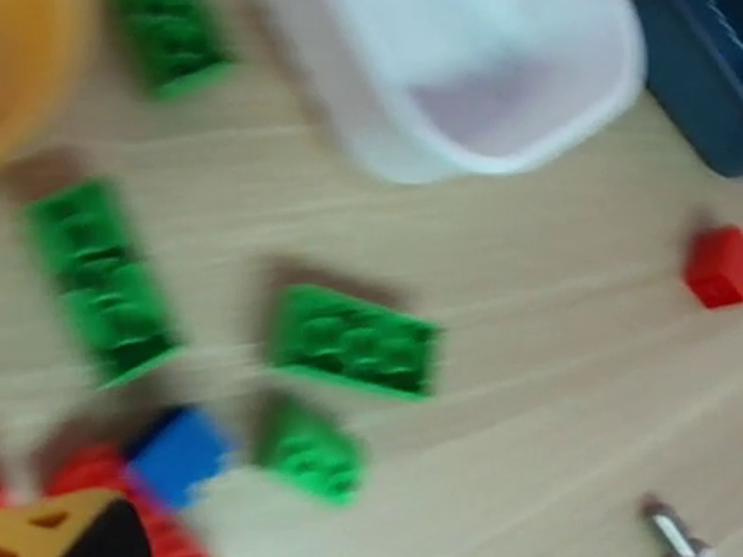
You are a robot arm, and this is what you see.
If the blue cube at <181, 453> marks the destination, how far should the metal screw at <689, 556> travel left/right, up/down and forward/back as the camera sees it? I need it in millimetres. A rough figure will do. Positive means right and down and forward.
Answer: -218, -120, -142
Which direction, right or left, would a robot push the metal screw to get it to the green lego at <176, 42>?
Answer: left
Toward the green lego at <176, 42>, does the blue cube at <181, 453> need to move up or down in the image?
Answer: up
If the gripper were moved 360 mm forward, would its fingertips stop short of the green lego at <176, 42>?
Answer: No
